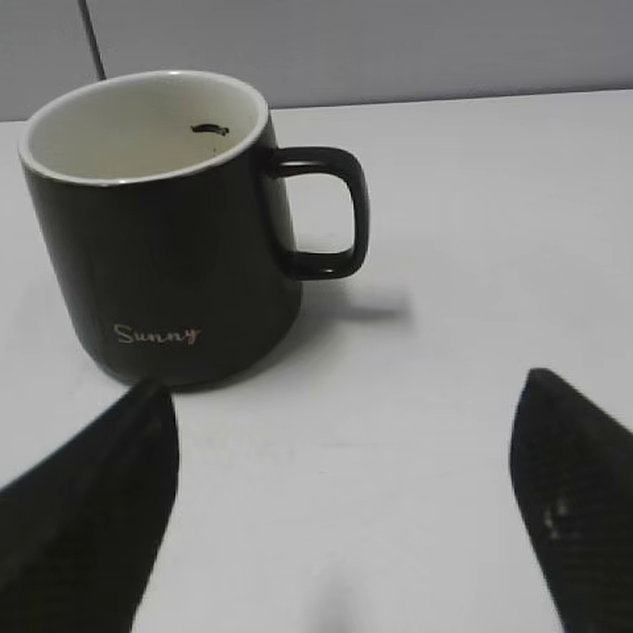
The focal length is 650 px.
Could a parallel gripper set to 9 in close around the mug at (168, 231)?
Yes.
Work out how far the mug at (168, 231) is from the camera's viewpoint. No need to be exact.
19 cm.
